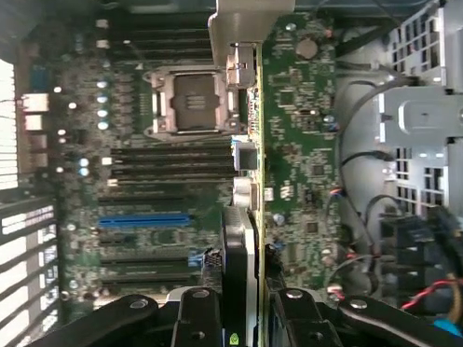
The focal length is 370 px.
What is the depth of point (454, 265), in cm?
29.0
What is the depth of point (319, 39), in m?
0.372
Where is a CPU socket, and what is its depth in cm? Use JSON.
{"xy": [195, 105], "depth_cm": 36.8}
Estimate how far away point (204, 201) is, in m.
0.371
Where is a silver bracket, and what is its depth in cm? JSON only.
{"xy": [421, 117], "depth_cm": 29.4}
